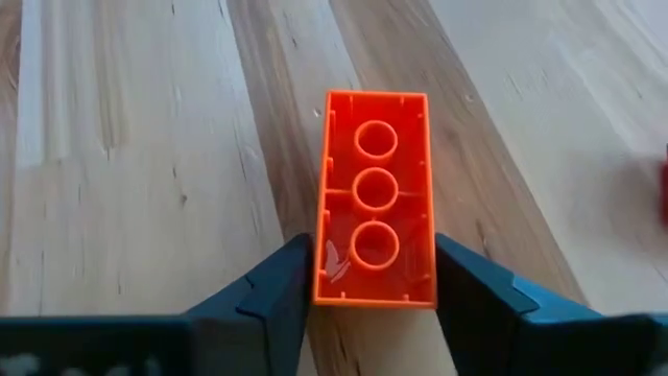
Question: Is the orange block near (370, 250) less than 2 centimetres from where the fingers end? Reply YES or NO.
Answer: YES.

